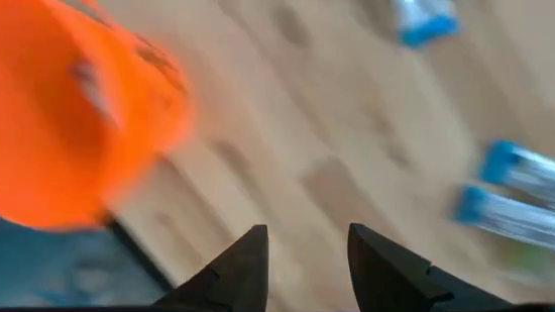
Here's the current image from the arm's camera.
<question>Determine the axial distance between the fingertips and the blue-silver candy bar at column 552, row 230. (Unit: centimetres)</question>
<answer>The blue-silver candy bar at column 552, row 230 is 11.5cm ahead.</answer>
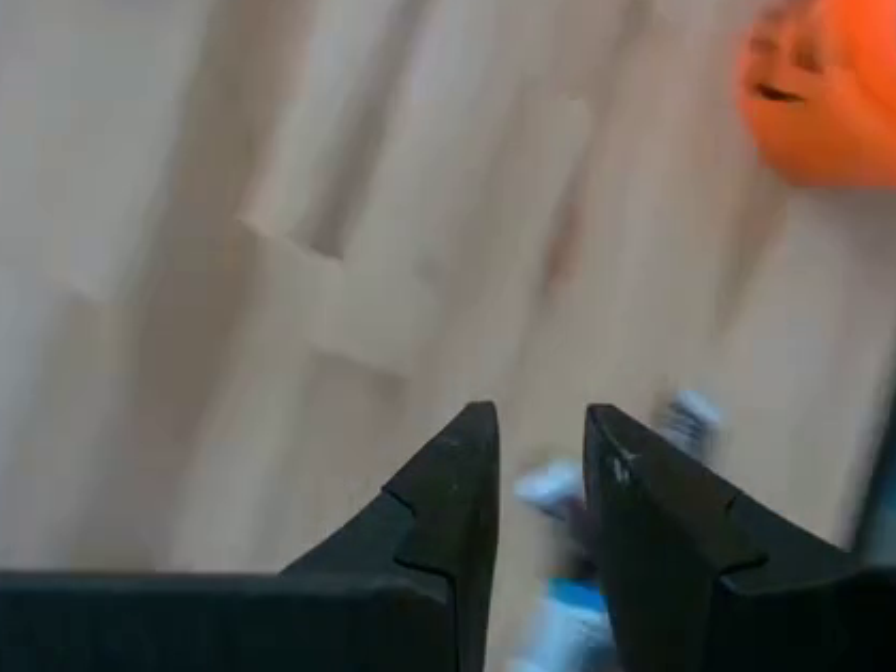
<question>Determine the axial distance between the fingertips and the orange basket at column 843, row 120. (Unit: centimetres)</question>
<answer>The orange basket at column 843, row 120 is 20.2cm ahead.</answer>
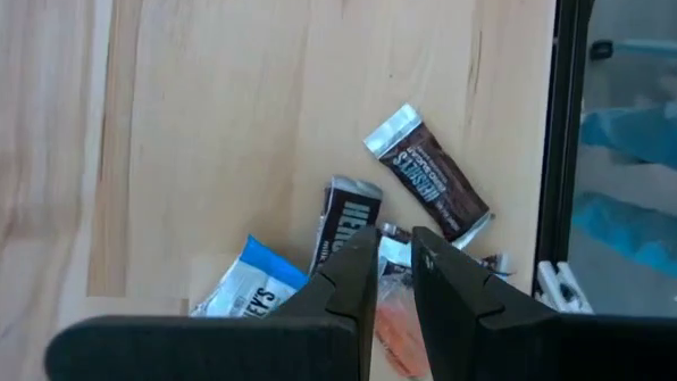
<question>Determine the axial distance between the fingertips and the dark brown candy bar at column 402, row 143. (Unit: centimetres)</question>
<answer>The dark brown candy bar at column 402, row 143 is 8.7cm ahead.</answer>
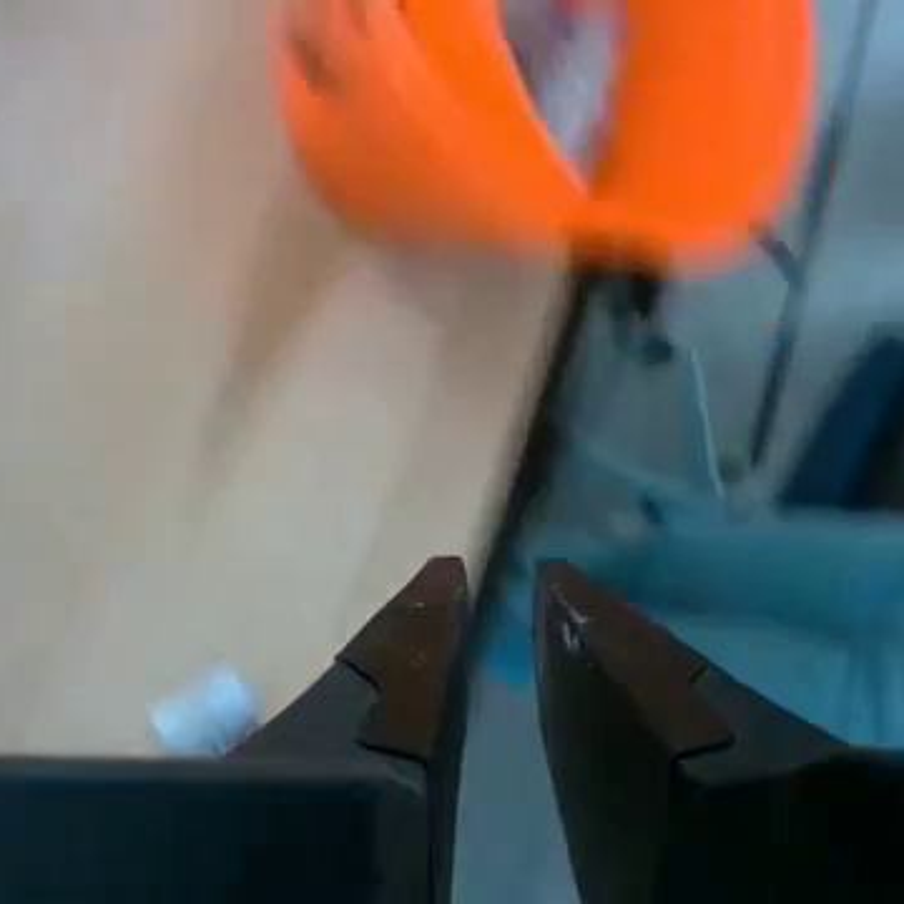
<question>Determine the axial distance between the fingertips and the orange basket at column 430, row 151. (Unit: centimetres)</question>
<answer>The orange basket at column 430, row 151 is 13.3cm ahead.</answer>
